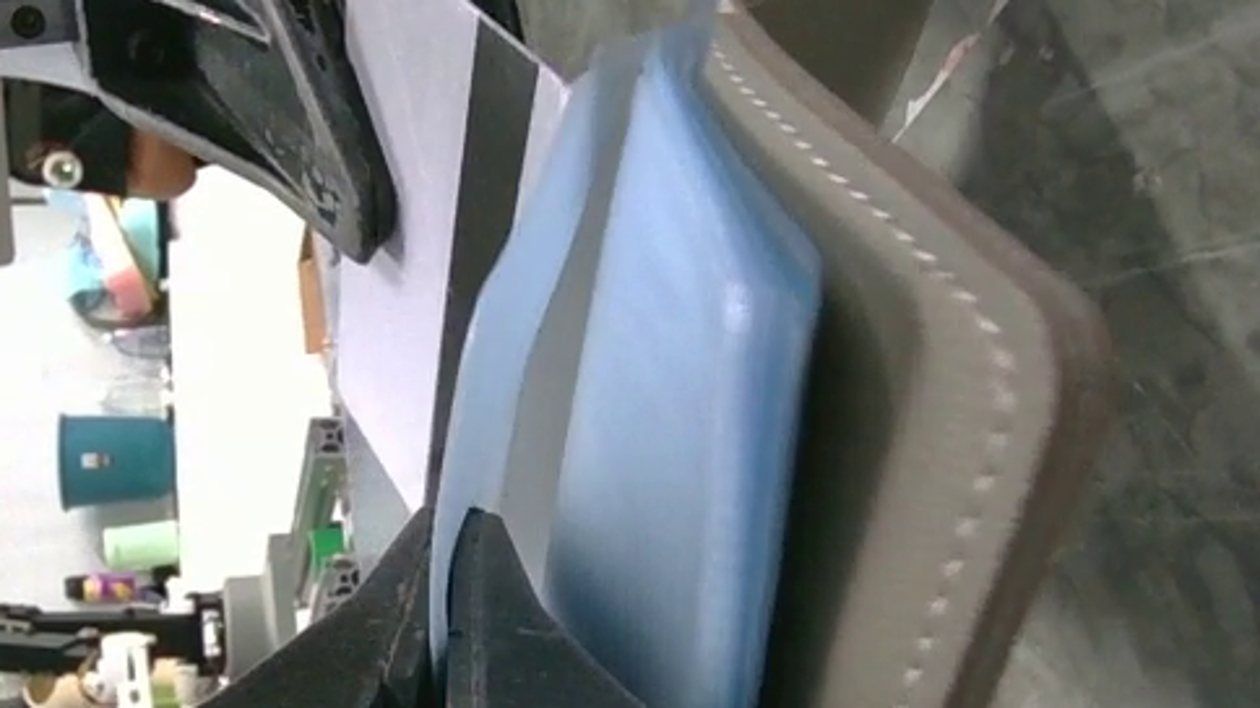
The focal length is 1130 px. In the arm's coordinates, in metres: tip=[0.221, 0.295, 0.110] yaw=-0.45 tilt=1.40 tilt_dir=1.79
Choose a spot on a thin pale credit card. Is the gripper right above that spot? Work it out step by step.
Thin pale credit card: at (412, 84)
Where the gripper would land: (1073, 513)
Error right in the picture ≈ 0.005 m, after correcting for the viewing angle (in raw pixels, the point is left of the landing spot)
Error up in the picture ≈ 0.057 m
Picture right, in the arm's axes = (cos(yaw), sin(yaw)) = (cos(-0.45), sin(-0.45)) = (0.900, -0.435)
Picture up, in the arm's axes = (-sin(yaw), cos(yaw)) = (0.435, 0.900)
Move = error right × picture right + error up × picture up = 0.005 × (0.900, -0.435) + 0.057 × (0.435, 0.900) = (0.029, 0.049) m
New position = tip + move = (0.221, 0.295) + (0.029, 0.049) = (0.250, 0.344) m
Distance to move = √(0.029² + 0.049²) = 0.057 m
Lined up (within 0.02 m)? 0.057 ≥ 0.02, so no
